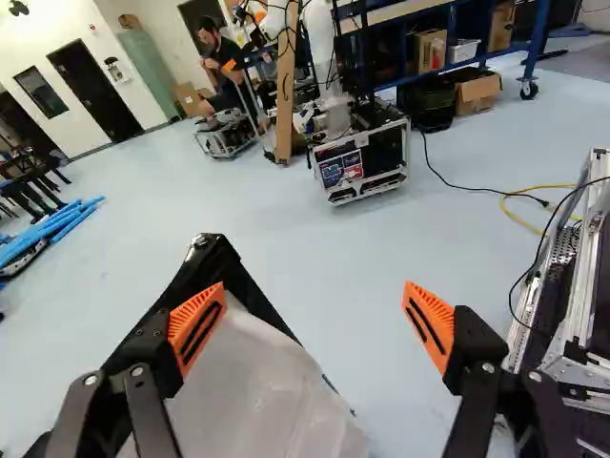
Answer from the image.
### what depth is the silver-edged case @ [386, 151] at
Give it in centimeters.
~133 cm

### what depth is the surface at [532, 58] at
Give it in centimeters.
~179 cm

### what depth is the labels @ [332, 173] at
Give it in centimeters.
~135 cm

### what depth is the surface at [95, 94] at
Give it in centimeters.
~489 cm

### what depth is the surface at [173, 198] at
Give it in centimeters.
~237 cm

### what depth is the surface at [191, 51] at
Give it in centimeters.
~514 cm

